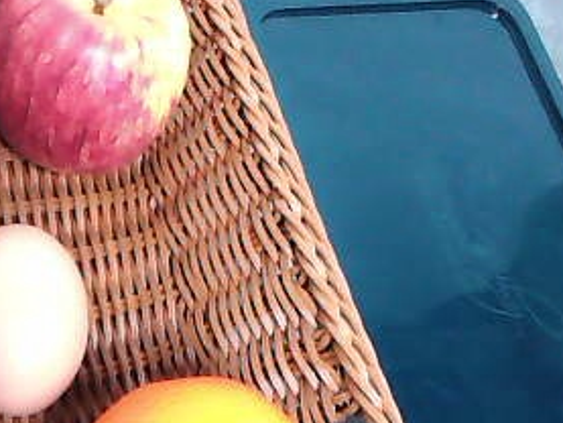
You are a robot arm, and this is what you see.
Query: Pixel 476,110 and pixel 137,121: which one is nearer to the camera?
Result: pixel 137,121
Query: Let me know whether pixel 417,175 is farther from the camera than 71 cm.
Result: nope
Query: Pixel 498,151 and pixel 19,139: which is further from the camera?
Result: pixel 498,151
